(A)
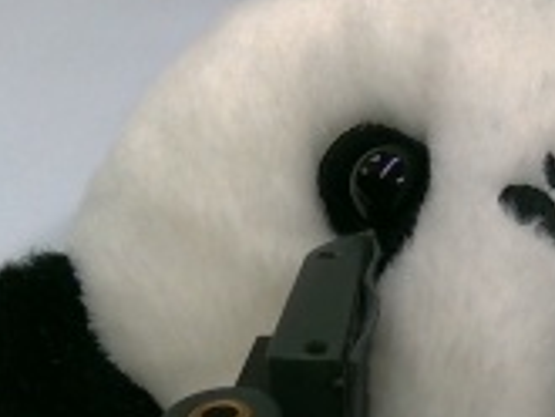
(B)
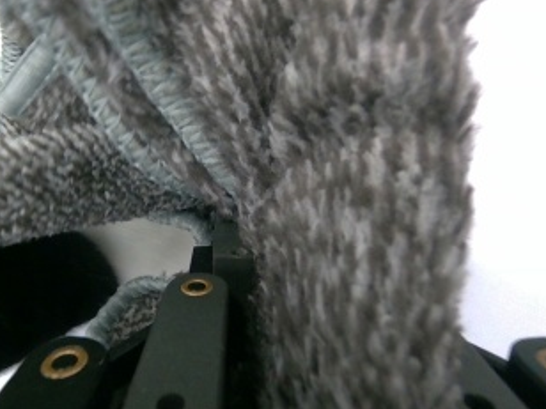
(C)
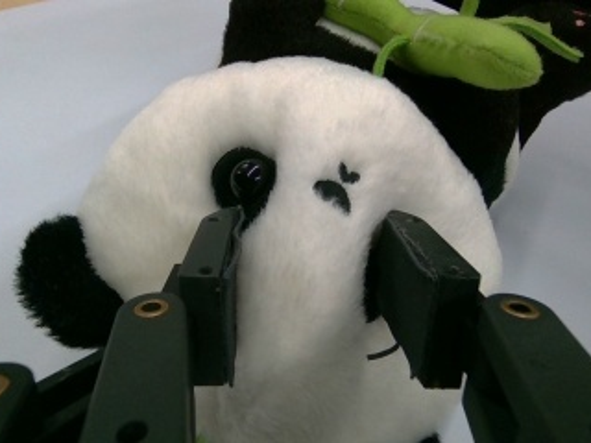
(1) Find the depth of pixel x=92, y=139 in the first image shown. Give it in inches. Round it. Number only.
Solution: 10
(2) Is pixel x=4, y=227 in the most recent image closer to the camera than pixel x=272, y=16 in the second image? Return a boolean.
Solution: false
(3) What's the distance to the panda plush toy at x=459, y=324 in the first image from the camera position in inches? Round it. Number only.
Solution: 4
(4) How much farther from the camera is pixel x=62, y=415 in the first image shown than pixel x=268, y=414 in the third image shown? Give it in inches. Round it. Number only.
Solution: 3
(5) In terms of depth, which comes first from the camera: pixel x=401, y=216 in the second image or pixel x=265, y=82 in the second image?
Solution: pixel x=401, y=216 in the second image
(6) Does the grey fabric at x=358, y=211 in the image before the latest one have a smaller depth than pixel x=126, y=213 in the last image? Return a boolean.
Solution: true
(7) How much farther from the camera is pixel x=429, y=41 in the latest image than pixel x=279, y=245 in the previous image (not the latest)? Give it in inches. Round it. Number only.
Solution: 2
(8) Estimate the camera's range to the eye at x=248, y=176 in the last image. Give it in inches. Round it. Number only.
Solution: 4
